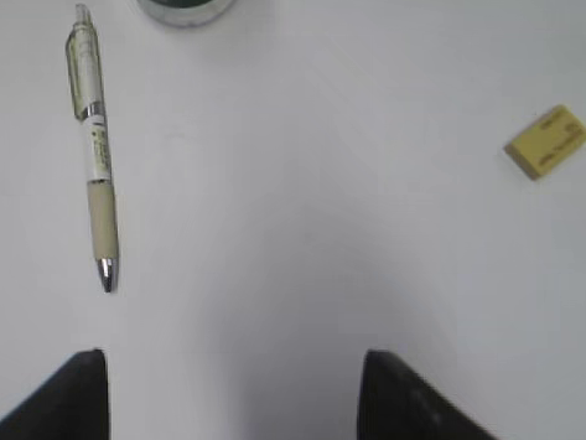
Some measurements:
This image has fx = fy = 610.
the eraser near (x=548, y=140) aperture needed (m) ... 0.023
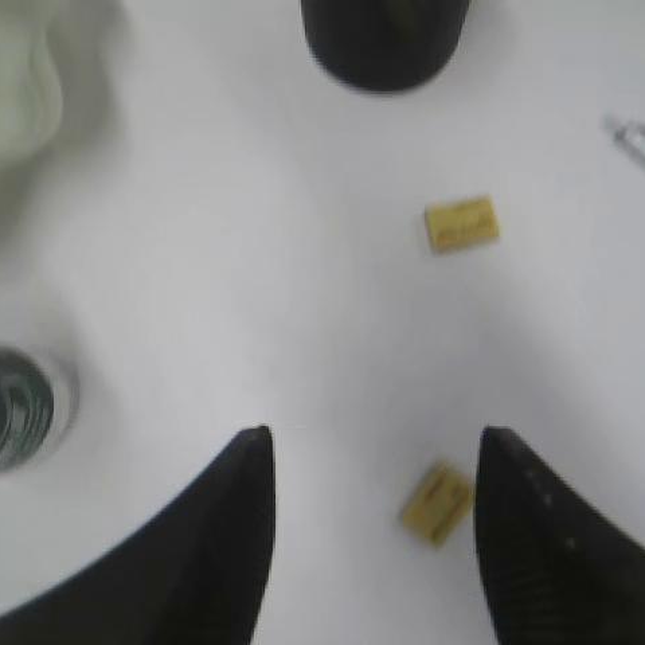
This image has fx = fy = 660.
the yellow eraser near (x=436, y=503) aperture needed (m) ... 0.023
